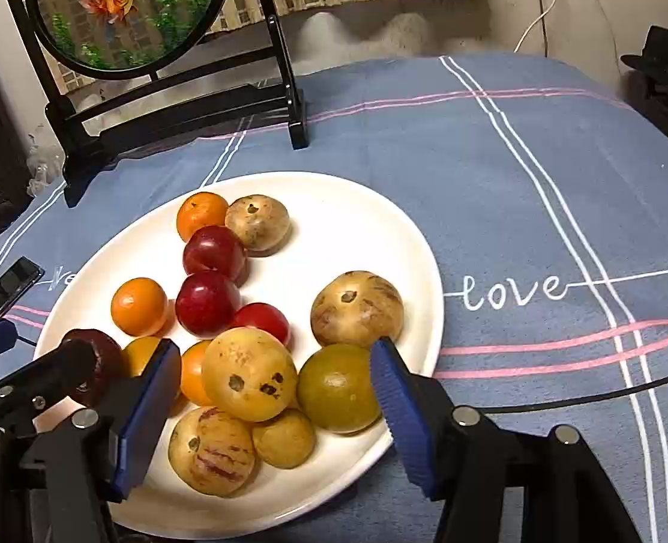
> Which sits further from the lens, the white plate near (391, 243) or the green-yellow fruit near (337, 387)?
the white plate
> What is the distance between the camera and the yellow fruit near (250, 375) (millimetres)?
128 millimetres
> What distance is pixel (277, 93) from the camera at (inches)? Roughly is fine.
16 inches
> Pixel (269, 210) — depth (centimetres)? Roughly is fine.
24 centimetres
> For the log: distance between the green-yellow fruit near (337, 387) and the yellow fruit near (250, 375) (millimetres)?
34 millimetres
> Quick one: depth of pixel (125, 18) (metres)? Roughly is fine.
0.32 metres
